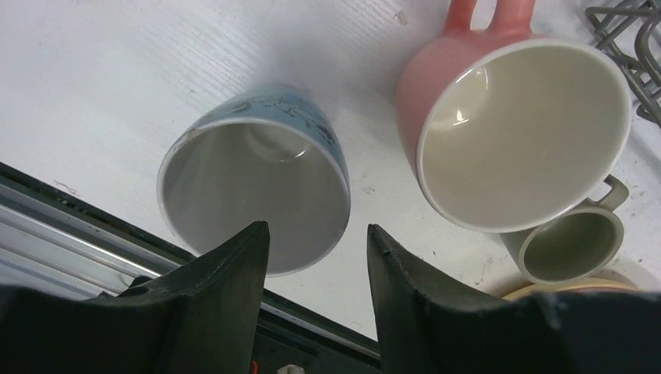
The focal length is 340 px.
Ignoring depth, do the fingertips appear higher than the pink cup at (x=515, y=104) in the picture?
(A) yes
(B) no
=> B
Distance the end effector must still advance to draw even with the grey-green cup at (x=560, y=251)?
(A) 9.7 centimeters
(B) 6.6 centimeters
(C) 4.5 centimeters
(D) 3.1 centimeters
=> C
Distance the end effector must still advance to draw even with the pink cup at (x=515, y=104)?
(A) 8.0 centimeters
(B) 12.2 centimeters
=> A
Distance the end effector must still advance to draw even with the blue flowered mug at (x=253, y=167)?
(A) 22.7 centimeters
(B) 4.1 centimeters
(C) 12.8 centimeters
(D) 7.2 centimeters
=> D
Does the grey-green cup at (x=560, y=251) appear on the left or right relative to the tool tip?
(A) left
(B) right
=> B
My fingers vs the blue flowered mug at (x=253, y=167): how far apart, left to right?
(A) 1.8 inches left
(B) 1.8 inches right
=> A
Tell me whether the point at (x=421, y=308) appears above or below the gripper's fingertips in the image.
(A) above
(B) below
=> B
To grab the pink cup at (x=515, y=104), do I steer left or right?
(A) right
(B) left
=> A
